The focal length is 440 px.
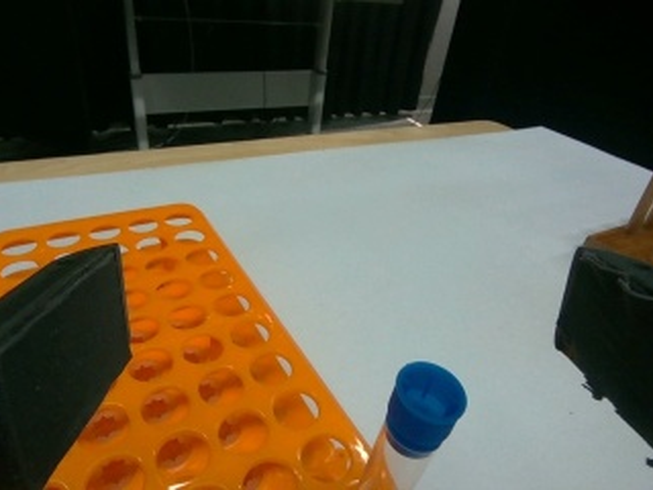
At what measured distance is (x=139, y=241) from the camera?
0.840 feet

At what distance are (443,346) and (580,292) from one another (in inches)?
8.24

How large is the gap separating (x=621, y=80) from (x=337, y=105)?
1668 mm

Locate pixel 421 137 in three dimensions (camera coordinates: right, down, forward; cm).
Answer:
(14.1, -16.0, 67.3)

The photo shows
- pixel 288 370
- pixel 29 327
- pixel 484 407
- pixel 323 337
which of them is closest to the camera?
pixel 29 327

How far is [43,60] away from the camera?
1439 millimetres

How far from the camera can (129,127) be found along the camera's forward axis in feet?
6.83

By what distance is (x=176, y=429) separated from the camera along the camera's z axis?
0.521ft

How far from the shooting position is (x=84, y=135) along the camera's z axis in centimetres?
154.4

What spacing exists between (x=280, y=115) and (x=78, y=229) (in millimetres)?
2278

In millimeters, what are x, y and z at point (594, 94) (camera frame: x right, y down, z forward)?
(663, -372, 1133)

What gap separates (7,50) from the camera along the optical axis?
147.9cm

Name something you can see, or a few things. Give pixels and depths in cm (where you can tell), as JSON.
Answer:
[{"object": "orange rack", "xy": [174, 337], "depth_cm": 19.6}, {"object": "blue-capped clear tube", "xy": [423, 409]}]

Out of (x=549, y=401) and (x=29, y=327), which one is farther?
(x=549, y=401)

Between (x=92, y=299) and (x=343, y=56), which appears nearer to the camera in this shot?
(x=92, y=299)

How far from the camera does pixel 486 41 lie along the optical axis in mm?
1420

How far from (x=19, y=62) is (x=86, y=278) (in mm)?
1872

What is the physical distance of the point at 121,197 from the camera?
1.269 feet
